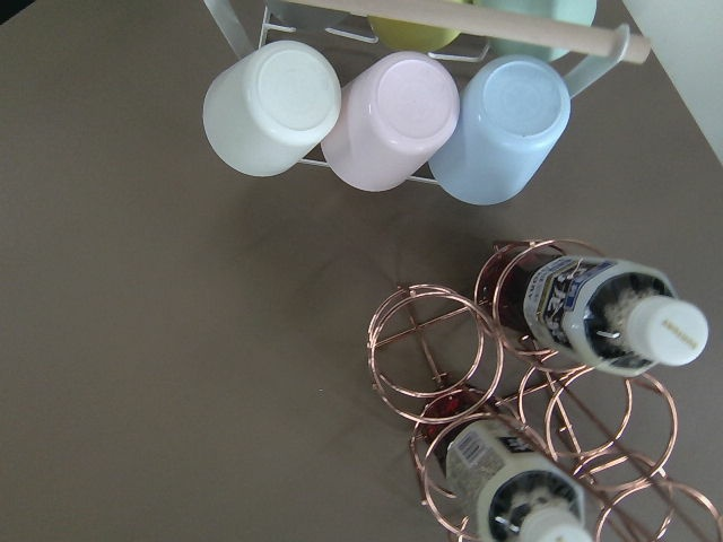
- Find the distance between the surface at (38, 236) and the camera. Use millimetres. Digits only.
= 454
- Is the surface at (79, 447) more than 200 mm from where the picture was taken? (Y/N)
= Y
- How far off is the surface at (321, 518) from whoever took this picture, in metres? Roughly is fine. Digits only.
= 0.48
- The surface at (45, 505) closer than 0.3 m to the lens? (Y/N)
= N
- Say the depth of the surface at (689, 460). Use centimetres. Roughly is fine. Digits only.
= 48
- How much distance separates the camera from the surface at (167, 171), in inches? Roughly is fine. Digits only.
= 18
